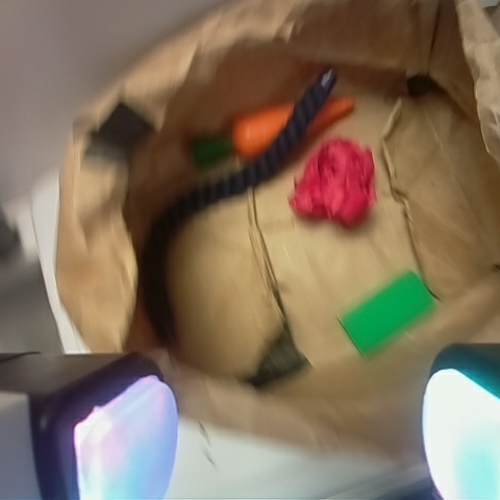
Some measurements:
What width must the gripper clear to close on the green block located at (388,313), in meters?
Best guess: 0.030 m.
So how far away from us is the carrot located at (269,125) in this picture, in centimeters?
Around 24.6 cm.
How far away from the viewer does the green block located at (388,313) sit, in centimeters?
Depth: 23.0 cm.
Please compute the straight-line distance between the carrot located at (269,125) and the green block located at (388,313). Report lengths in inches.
About 6.1 in.
